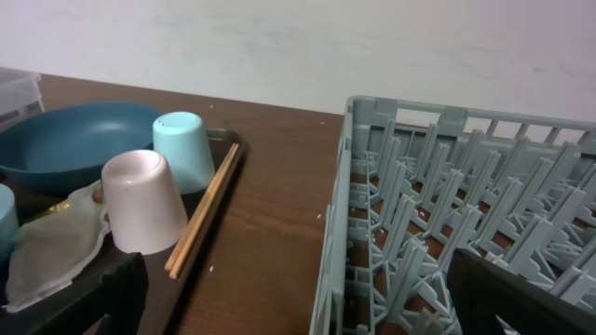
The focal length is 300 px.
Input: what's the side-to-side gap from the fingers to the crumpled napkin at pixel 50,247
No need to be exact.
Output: Best guess: 23 centimeters left.
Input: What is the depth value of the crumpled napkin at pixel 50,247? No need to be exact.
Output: I'd estimate 28 centimeters.
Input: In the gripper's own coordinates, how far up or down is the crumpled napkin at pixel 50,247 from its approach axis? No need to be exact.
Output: Shift 11 centimeters down.
